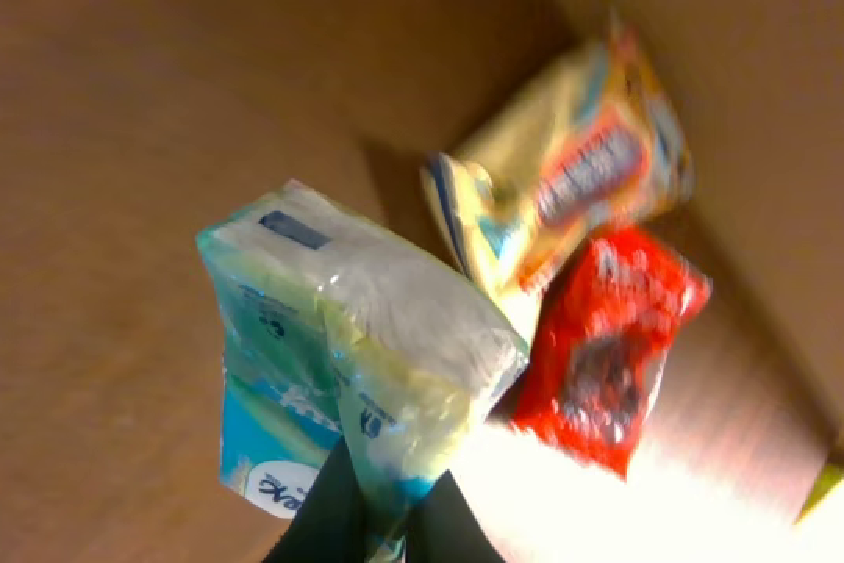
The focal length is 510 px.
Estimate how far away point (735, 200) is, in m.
0.400
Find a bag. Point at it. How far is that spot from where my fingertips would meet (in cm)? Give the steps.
Where the fingertips would meet: pixel (383, 466), depth ≈ 9.5 cm
Bag: pixel (636, 291), depth ≈ 33.1 cm
Forward = object depth - fingertip depth = 33.1 - 9.5 = 23.6 cm
Right of the fingertips ≈ 16.5 cm
Down from the fingertips ≈ -2.7 cm
Distance = sqrt(forward^2 + right^2 + down^2) = sqrt(23.6^2 + 16.5^2 + (-2.7)^2) = 28.9 cm
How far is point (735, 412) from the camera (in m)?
0.441
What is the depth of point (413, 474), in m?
0.074
